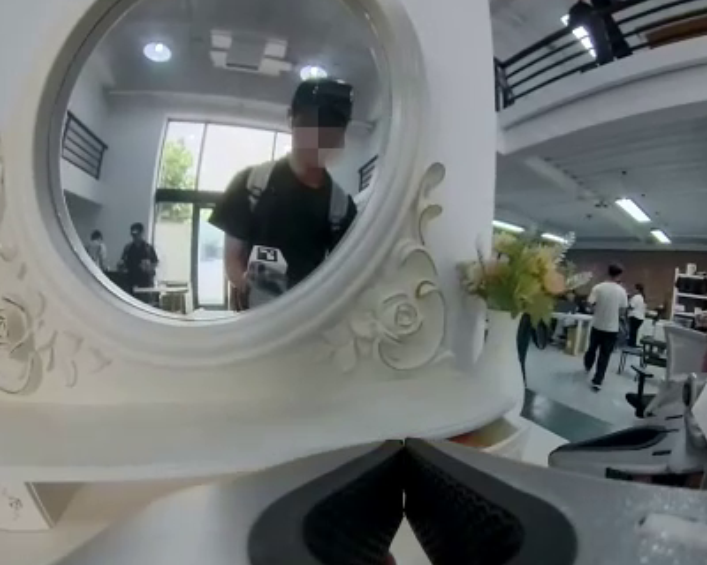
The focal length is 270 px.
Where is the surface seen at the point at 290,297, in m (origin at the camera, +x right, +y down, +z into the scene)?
(-0.072, 0.017, 0.309)

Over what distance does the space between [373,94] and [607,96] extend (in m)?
2.43

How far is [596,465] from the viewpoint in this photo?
0.10 metres

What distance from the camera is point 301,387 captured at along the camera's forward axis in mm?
326

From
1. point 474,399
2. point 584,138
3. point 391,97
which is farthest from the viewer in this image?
point 584,138

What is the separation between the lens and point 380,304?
345 millimetres

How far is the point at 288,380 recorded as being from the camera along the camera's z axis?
32.1 centimetres

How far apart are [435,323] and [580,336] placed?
16.807ft

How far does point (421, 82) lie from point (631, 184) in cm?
416.3

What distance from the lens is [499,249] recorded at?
13.42 inches

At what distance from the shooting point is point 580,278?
32.7 cm

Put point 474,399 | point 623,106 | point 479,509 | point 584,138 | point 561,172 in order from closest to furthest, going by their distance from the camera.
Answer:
point 479,509 → point 474,399 → point 623,106 → point 584,138 → point 561,172

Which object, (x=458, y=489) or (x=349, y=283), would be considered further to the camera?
(x=349, y=283)

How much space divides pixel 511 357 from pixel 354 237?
0.984ft

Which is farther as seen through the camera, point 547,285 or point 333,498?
point 547,285

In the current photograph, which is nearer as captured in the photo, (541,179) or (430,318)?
(430,318)

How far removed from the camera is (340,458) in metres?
0.09

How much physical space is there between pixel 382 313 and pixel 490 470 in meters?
0.28

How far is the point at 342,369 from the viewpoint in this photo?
34.0cm

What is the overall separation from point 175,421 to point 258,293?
169 mm

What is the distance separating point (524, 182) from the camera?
2921mm

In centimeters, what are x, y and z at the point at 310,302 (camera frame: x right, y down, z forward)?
(-5.0, 2.3, 30.9)

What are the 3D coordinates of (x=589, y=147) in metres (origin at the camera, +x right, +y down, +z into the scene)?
(2.153, -1.363, 1.802)
